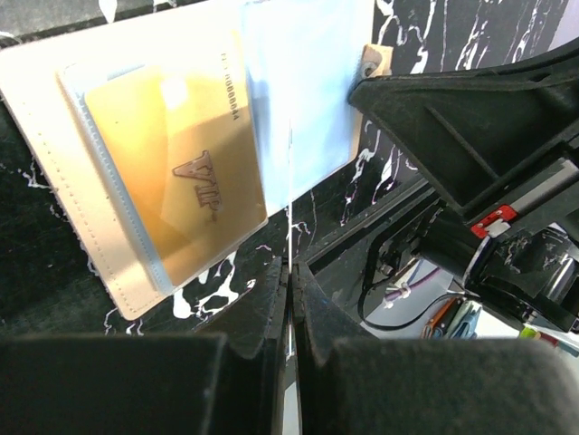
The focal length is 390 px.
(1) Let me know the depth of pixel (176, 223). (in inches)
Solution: 6.1 in
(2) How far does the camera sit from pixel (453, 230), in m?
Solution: 0.372 m
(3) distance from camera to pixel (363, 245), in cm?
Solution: 32.5 cm
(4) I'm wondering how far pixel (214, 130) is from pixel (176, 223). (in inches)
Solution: 1.5 in
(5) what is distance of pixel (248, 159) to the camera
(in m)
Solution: 0.169 m
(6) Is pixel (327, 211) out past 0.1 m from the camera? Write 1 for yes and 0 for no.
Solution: 1
